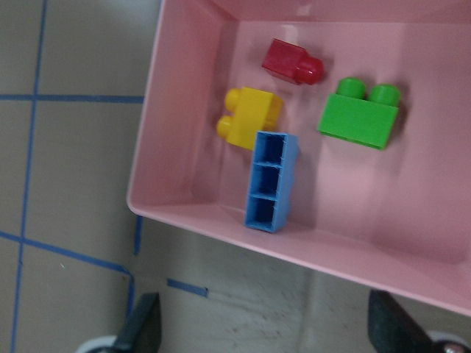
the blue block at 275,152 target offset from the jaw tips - Right by 3 cm, up by 6 cm and forward by 20 cm.
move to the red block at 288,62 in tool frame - Right by 4 cm, up by 15 cm and forward by 21 cm.
